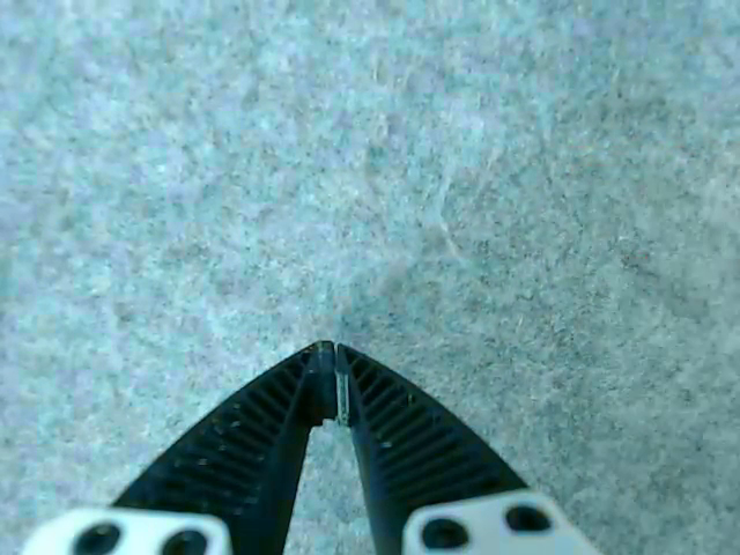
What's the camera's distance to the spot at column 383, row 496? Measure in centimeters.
8.4 centimeters

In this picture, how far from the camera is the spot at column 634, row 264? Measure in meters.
0.138 meters

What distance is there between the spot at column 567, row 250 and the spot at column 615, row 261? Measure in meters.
0.013 meters

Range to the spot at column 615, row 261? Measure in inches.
5.4 inches

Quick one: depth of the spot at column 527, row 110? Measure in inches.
5.3 inches

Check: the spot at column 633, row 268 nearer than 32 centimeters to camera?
yes

